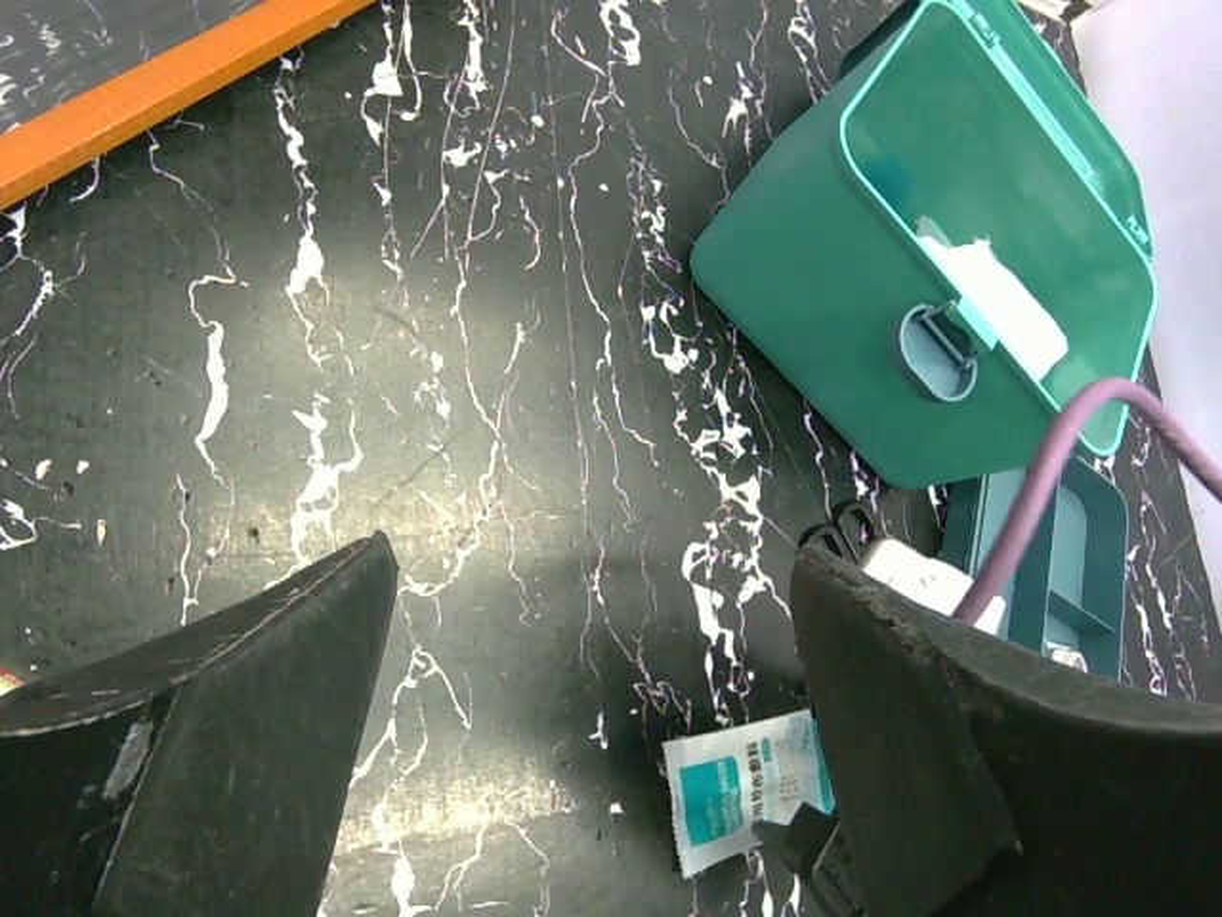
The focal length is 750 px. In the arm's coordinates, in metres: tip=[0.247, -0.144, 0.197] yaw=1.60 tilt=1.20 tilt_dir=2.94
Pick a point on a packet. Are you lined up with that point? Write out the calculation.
Packet: at (736, 778)
Spot straight below the gripper: (373, 613)
Error right in the picture ≈ 0.179 m
Error up in the picture ≈ -0.073 m
Picture right, in the arm's axes = (cos(yaw), sin(yaw)) = (cos(1.60), sin(1.60)) = (-0.029, 1.000)
Picture up, in the arm's axes = (-sin(yaw), cos(yaw)) = (-1.000, -0.029)
Move = error right * picture right + error up * picture up = 0.179 * (-0.029, 1.000) + (-0.073) * (-1.000, -0.029) = (0.068, 0.181) m
Target = tip + move = (0.247, -0.144) + (0.068, 0.181) = (0.315, 0.037) m
Distance to move = sqrt(0.068^2 + 0.181^2) = 0.193 m
Lined up (within 0.02 m)? 0.193 >= 0.02, so no
